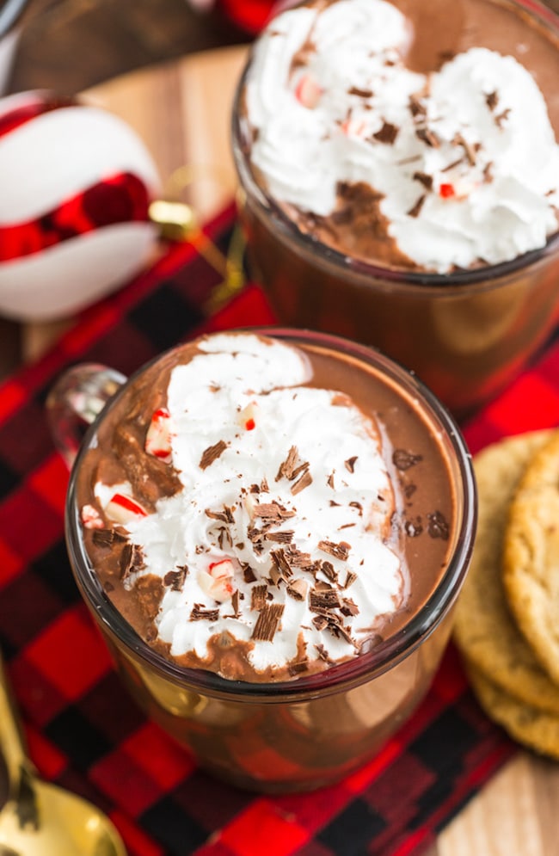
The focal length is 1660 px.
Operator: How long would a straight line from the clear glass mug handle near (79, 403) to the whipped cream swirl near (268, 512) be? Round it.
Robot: I'd say 8 cm.
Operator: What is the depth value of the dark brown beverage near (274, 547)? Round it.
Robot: Roughly 33 cm.
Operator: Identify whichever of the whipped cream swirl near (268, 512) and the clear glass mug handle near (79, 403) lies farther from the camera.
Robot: The clear glass mug handle, by depth.
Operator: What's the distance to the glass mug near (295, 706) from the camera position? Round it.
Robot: Around 34 cm.
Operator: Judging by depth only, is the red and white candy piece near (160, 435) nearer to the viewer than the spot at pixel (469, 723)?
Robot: Yes.
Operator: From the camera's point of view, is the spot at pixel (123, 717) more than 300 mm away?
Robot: Yes.
